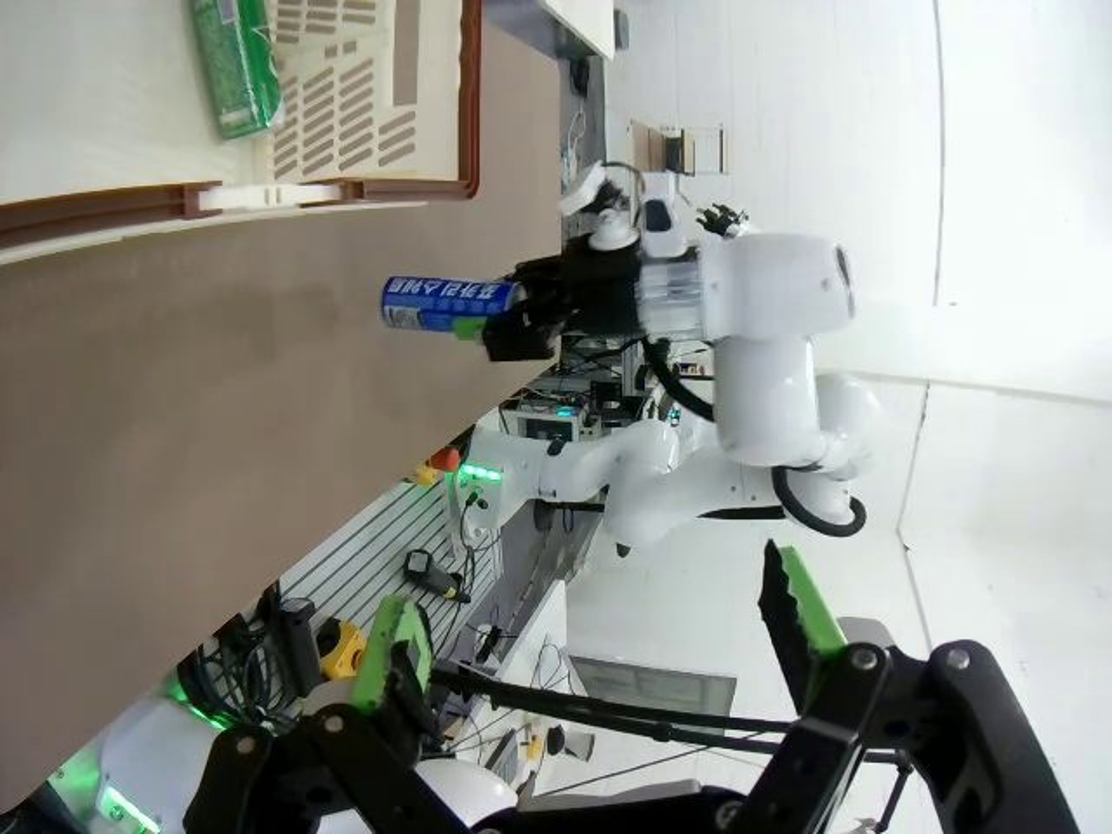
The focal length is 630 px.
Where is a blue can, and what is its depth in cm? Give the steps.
Pixel: (443, 301)
Edges: (449, 333), (451, 279)
Apparent span = sqrt((451 - 449)**2 + (333 - 279)**2) = 54 px
True span ~ 5.1 cm
Depth = focal length * true span / apparent span = 630 * 5.1 / 54 = 59.5 cm
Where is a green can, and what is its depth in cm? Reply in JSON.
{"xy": [235, 61], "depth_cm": 35.2}
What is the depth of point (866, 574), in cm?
404.0
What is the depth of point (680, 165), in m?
2.74
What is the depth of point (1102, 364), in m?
3.50
